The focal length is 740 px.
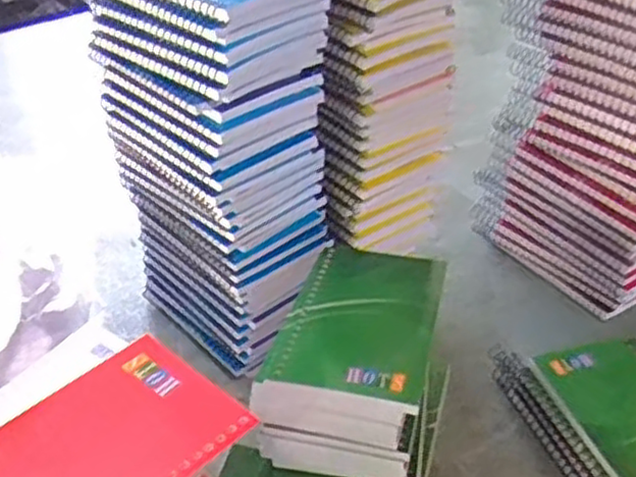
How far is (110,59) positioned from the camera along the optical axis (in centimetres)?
48.1

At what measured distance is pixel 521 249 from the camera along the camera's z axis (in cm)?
66.0

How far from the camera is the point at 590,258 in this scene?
595 mm

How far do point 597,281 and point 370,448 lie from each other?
29.8cm

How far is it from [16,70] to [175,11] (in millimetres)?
724

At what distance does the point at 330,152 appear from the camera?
551 millimetres

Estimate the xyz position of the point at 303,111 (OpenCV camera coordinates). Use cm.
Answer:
(-1.0, -8.0, 47.5)

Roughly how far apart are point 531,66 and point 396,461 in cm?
33.8

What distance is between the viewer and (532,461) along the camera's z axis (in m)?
0.496

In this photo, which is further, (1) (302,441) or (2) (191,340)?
(2) (191,340)

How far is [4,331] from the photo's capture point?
455mm

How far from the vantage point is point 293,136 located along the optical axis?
18.93 inches

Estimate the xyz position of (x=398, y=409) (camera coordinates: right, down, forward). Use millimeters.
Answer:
(40, 86, 368)

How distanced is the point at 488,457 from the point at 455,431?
28mm

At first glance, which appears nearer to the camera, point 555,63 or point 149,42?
point 149,42

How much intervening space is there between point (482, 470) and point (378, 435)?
0.144 meters

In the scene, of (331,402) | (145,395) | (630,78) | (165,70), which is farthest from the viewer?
(630,78)

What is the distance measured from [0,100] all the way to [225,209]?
2.118ft

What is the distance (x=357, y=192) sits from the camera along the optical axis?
54.8 centimetres

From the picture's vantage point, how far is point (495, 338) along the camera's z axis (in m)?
0.590

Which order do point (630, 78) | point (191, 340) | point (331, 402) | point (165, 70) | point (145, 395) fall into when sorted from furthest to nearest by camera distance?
point (191, 340) > point (630, 78) > point (165, 70) > point (331, 402) > point (145, 395)

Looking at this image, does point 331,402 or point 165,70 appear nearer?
point 331,402

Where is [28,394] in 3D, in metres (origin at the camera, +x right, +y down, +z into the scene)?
(-0.129, 0.070, 0.324)
